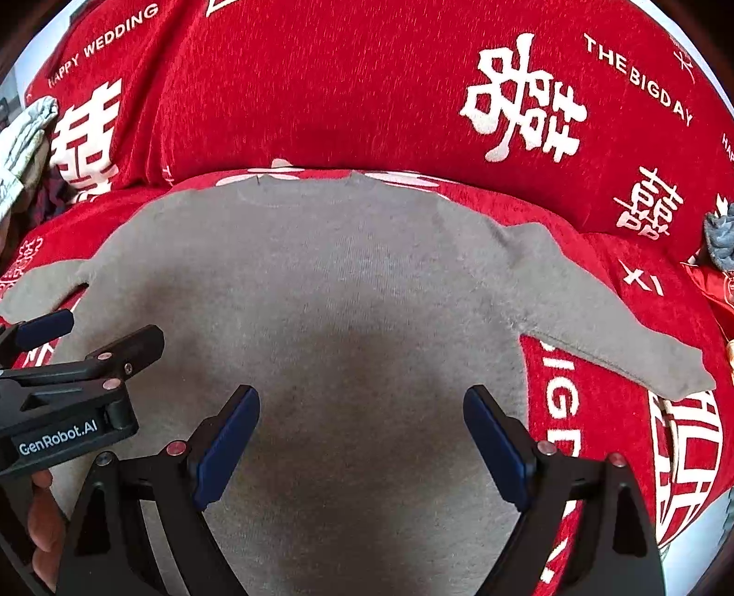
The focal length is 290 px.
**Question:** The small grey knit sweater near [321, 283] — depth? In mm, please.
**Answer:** 210 mm from the camera.

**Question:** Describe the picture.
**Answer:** A grey knit sweater lies on red fabric with white lettering and Chinese characters, with dark gripper jaws in the foreground and a second gripper at the left.

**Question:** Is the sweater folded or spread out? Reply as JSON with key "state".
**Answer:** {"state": "spread out"}

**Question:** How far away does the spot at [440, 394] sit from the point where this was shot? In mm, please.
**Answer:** The spot at [440, 394] sits about 157 mm away.

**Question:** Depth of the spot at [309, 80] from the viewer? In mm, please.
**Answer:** Somewhere near 278 mm.

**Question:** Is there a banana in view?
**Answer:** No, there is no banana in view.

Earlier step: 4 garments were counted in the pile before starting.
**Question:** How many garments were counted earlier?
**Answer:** 4 garments

